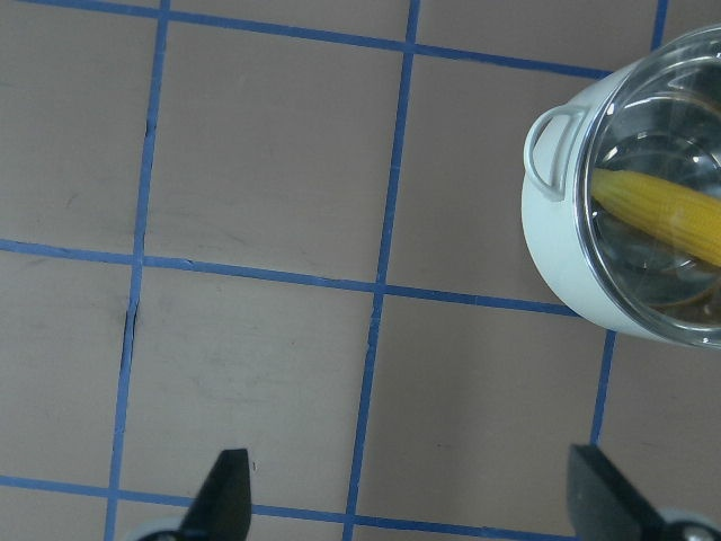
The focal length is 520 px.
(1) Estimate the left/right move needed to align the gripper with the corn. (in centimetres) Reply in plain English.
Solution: Close to 25.4 centimetres to the right.
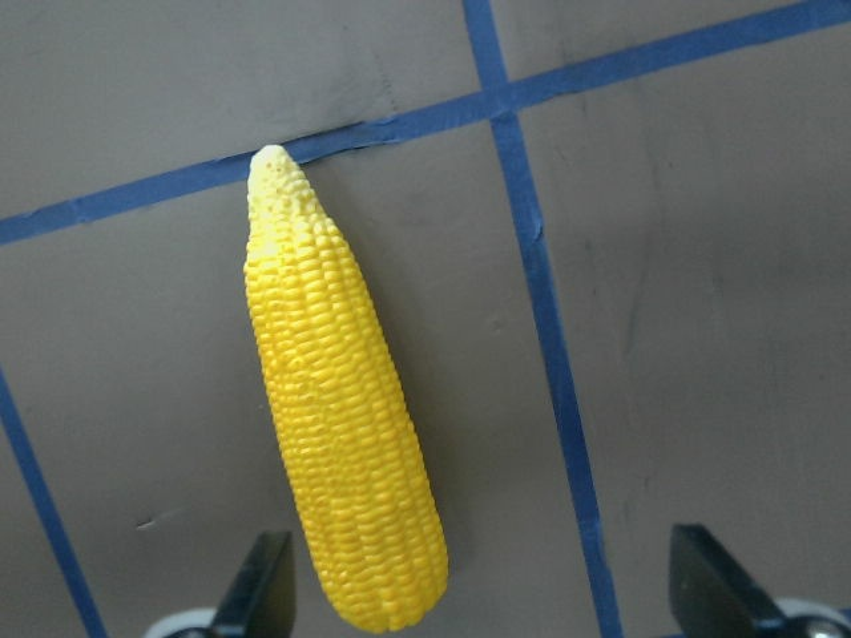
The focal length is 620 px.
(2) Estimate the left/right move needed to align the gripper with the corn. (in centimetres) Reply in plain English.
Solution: Close to 4.2 centimetres to the left.
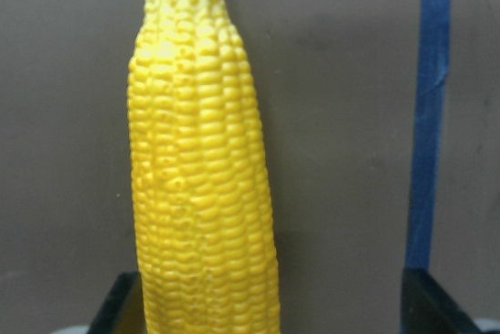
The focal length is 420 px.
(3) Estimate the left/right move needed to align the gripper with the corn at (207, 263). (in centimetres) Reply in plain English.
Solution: Close to 2.1 centimetres to the left.
